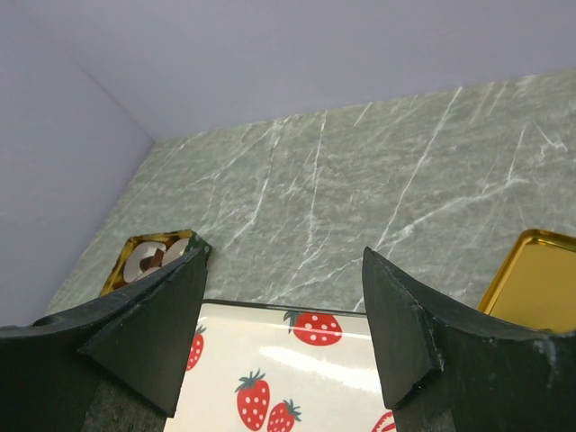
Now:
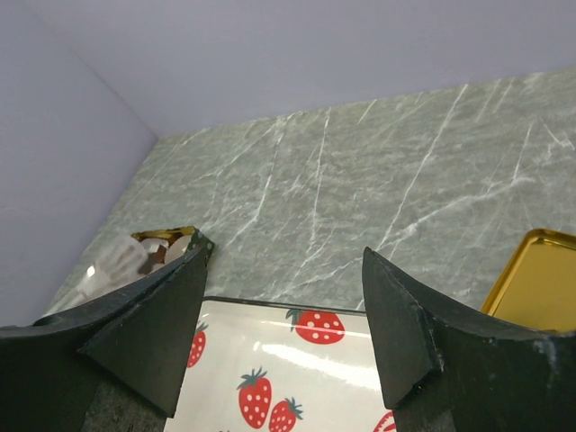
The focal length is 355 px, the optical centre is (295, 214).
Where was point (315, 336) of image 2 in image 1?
[313, 337]
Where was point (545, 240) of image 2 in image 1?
[540, 240]
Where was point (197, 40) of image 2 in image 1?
[194, 44]
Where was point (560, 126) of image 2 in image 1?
[552, 128]
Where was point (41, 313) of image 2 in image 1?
[40, 315]
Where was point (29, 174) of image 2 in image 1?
[25, 178]
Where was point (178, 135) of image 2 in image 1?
[175, 139]
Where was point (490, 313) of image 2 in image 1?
[487, 312]
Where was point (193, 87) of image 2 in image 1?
[190, 91]
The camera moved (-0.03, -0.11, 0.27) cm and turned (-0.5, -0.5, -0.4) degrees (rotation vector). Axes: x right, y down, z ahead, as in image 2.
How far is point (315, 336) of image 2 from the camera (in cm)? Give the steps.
Same point in image 1: (313, 337)
Lens distortion: small
With the camera's turn undone = (313, 337) rotated by (0.5, 0.5, 0.4) degrees = (315, 334)
Disparity in y = 334 - 336 = -2 px, too small to triangulate
Depth ≈ 42.5 cm
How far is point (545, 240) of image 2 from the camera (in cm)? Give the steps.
Same point in image 1: (540, 240)
Lens distortion: small
With the camera's turn undone = (540, 240) rotated by (0.5, 0.5, 0.4) degrees = (544, 239)
Disparity in x = 544 - 545 = -1 px, too small to triangulate
Depth ≈ 36.5 cm
